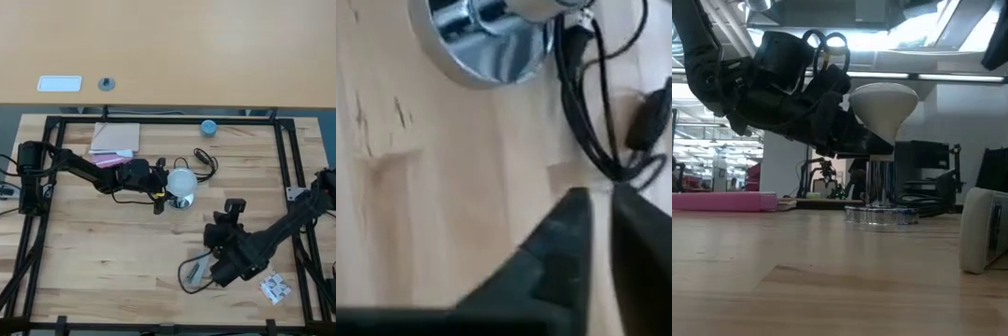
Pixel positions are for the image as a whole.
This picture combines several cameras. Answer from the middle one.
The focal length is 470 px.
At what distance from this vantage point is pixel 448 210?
0.921 feet

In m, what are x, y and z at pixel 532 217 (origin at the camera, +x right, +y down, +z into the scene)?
(0.020, 0.033, 0.319)

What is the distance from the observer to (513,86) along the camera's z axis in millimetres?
313

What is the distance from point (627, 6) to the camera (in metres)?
0.392

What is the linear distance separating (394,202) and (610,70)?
0.680 feet

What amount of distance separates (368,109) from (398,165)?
0.034 metres

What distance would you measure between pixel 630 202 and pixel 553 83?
0.255 m

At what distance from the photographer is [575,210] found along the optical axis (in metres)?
0.087

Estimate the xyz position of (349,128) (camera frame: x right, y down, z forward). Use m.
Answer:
(-0.077, -0.021, 0.248)

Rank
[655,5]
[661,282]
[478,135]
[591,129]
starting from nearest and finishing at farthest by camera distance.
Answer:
[661,282], [478,135], [591,129], [655,5]

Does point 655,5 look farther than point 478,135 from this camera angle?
Yes

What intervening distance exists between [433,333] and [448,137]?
0.817 feet

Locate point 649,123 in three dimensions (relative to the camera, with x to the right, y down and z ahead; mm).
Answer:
(123, -37, 384)

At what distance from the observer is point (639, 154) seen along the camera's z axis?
1.250 feet

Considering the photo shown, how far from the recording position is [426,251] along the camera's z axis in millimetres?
272

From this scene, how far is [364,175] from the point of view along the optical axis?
0.825 feet

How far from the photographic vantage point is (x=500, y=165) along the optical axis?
30.4 cm

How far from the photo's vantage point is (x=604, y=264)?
0.341m

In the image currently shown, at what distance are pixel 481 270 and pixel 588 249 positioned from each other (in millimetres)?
225

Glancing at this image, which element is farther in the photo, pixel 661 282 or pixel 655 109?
pixel 655 109

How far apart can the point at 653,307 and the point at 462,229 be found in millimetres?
216

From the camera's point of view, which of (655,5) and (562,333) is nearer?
(562,333)

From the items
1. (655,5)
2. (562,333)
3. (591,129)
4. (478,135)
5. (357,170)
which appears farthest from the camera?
(655,5)
